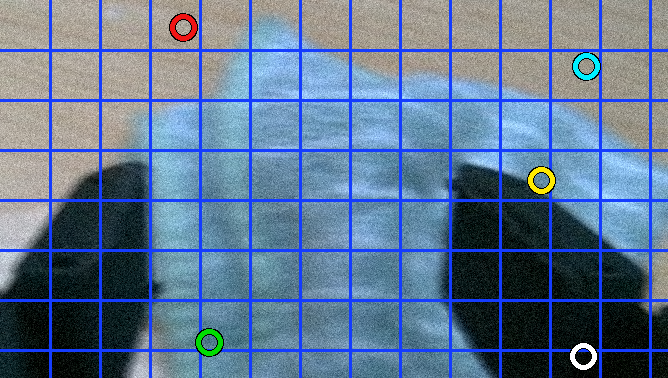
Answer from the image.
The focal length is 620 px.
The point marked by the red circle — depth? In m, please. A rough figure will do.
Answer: 0.25 m
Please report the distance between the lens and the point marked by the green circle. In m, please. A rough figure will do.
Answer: 0.16 m
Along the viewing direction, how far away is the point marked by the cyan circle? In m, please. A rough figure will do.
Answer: 0.29 m
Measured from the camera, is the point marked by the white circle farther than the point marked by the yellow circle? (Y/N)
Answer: N
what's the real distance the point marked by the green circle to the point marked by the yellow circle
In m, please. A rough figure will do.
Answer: 0.13 m
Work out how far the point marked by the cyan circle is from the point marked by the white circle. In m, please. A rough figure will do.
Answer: 0.24 m
